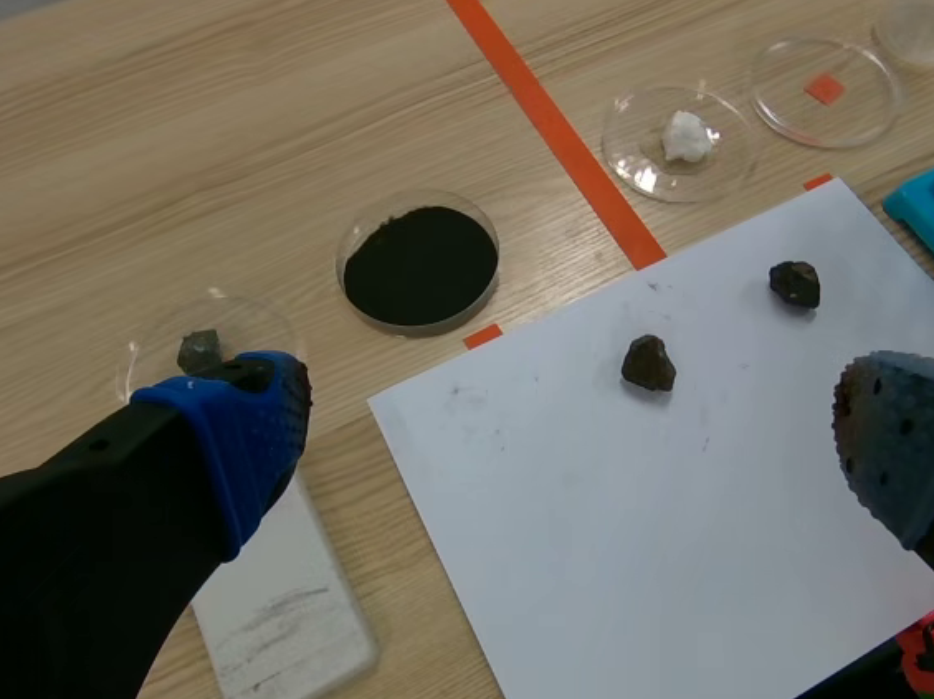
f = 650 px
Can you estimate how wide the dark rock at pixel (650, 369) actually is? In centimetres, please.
Approx. 2.4 cm
